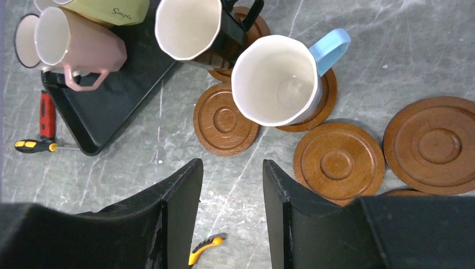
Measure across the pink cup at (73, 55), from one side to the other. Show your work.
Physical size ≈ 9.4 cm
Edges: (64, 76), (90, 21)
Size in the image = √((90 − 64)² + (76 − 21)²) = 61 px
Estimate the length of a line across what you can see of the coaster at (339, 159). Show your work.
Physical size ≈ 10.7 cm
Edges: (302, 138), (379, 186)
Size in the image = √((379 − 302)² + (186 − 138)²) = 91 px
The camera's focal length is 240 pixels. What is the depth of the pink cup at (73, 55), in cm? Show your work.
Distance = focal length × physical size ÷ size in the image = 240 × 9.4 ÷ 61 = 37.0 cm
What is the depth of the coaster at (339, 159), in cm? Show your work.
Distance = focal length × physical size ÷ size in the image = 240 × 10.7 ÷ 91 = 28.2 cm
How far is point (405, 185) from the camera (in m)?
0.288
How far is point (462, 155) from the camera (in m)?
0.261
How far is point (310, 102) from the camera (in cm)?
21.1
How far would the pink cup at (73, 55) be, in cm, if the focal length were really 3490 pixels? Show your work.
Distance = focal length × physical size ÷ size in the image = 3490 × 9.4 ÷ 61 = 537.8 cm
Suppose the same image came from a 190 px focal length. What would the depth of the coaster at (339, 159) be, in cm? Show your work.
Distance = focal length × physical size ÷ size in the image = 190 × 10.7 ÷ 91 = 22.3 cm
